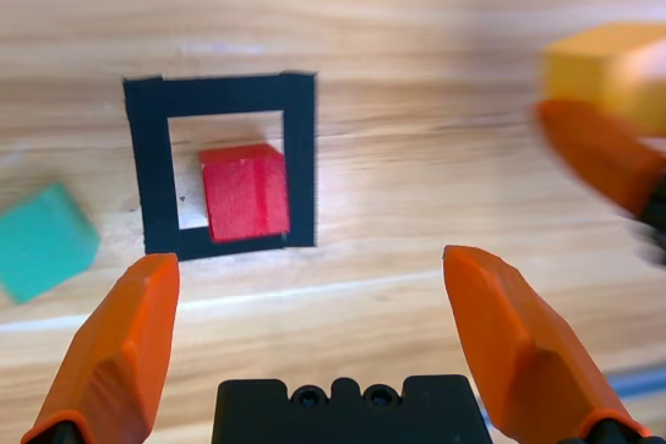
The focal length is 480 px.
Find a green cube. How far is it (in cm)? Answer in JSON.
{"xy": [43, 242], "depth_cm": 22.3}
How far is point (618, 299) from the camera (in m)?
0.373
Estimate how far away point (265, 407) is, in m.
0.077
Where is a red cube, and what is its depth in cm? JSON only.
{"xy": [244, 179], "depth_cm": 23.5}
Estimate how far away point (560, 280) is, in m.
0.353
